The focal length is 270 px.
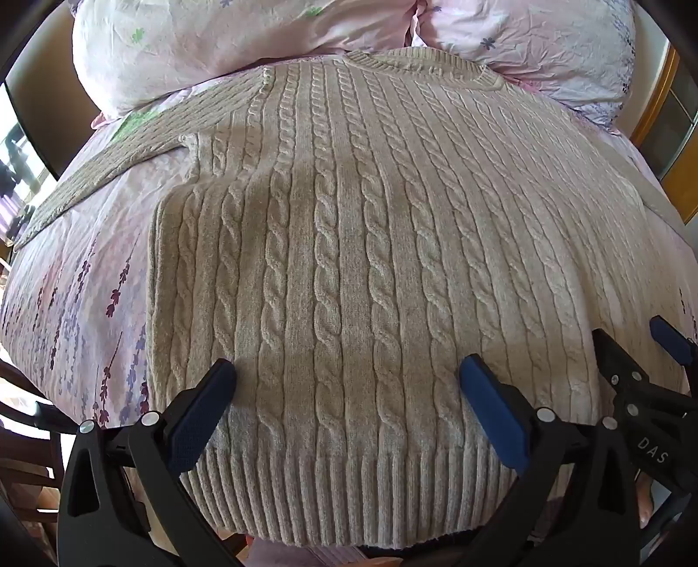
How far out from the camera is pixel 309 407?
100 millimetres

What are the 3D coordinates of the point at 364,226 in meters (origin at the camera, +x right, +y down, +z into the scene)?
(0.010, -0.029, 0.131)

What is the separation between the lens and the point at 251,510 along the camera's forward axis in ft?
0.260

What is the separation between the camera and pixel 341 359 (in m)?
0.107

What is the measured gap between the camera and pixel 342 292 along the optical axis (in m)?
0.118

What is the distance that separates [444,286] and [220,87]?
0.324 m

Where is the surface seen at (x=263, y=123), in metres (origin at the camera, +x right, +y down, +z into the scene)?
(-0.065, -0.131, 0.183)

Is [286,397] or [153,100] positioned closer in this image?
[286,397]

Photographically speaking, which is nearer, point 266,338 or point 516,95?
point 266,338

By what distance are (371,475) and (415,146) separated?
7.54 inches

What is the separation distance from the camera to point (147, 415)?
0.205 ft

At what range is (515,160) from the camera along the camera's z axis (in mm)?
169

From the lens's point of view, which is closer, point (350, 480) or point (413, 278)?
point (350, 480)

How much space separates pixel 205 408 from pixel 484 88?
1.311ft

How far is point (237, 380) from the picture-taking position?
10.3 centimetres

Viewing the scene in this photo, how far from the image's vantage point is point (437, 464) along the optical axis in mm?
89

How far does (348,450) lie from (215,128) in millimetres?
245
